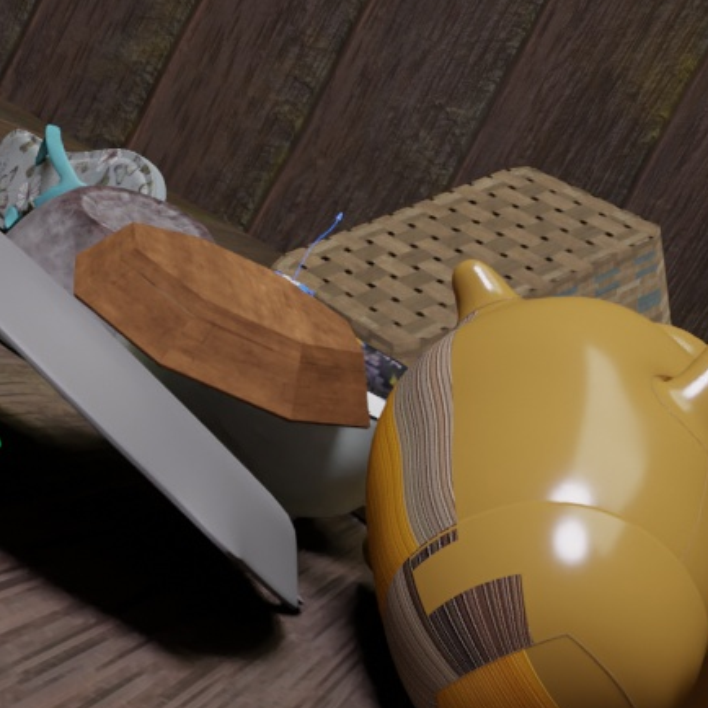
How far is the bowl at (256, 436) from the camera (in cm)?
68.8
